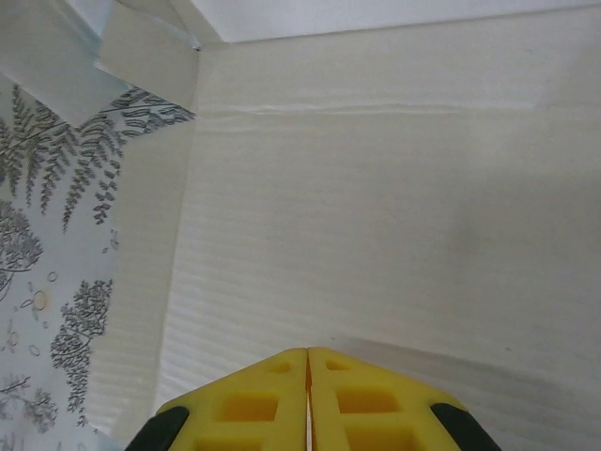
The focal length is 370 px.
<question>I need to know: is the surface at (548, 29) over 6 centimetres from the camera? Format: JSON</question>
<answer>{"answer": true}</answer>
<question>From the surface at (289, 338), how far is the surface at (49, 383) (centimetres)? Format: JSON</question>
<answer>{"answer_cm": 12.1}</answer>
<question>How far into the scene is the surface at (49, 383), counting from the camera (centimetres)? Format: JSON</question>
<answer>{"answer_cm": 15.9}</answer>
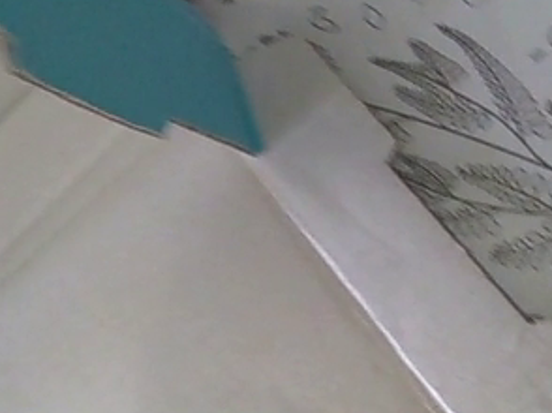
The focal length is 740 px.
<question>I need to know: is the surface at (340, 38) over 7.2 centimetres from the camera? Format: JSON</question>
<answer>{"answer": true}</answer>
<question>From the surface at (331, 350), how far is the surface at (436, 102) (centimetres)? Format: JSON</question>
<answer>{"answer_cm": 5.0}</answer>
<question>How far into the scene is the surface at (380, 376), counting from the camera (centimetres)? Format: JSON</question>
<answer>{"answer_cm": 13.5}</answer>
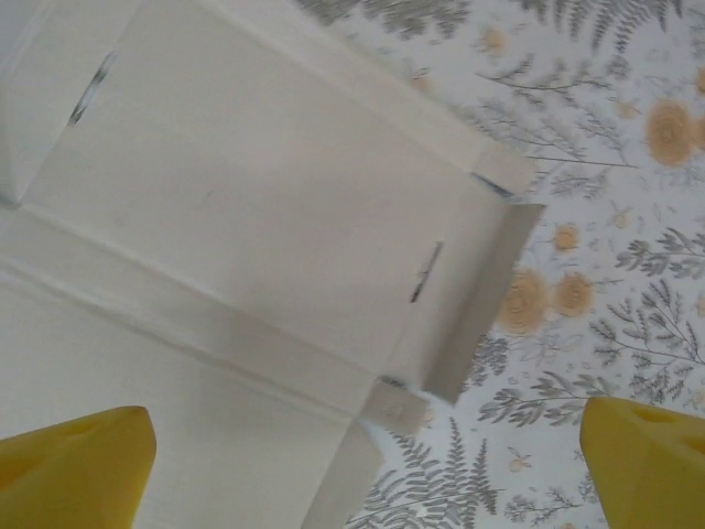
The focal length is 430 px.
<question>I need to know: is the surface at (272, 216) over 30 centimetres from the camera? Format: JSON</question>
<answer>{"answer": false}</answer>
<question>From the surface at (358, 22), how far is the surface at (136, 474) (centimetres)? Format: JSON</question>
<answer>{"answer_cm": 23.9}</answer>
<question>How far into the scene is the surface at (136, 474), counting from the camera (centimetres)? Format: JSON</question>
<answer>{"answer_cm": 8.9}</answer>
